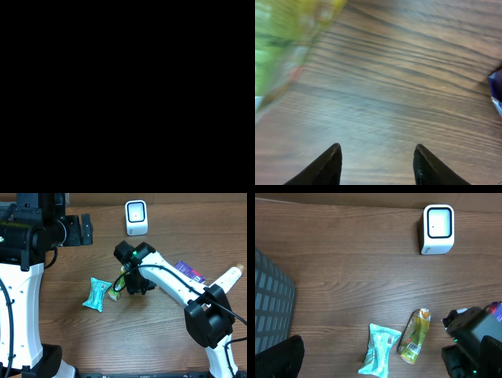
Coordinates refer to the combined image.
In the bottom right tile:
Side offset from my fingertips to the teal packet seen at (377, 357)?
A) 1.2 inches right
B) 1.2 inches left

B

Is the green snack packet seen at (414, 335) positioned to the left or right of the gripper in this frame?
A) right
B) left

A

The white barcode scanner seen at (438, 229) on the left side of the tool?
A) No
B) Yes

A

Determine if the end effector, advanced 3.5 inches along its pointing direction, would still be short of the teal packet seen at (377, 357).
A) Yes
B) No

A

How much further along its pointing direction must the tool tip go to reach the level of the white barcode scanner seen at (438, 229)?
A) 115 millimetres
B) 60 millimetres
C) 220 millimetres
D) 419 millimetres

D

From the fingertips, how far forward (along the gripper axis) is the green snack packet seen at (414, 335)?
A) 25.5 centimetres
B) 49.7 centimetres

A

